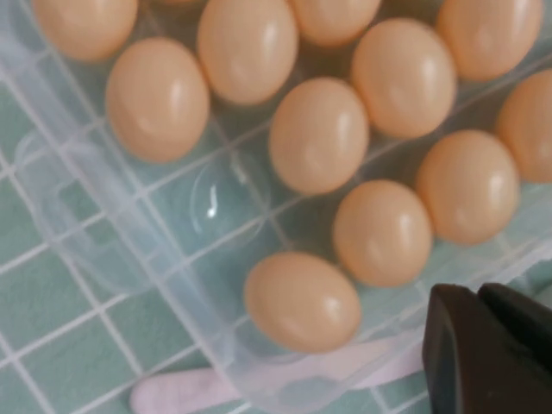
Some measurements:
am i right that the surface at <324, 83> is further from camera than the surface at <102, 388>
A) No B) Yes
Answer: A
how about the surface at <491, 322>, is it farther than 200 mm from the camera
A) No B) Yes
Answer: A
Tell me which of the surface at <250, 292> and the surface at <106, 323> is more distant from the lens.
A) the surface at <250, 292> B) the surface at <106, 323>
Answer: B
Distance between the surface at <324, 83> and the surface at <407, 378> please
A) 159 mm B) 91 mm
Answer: A
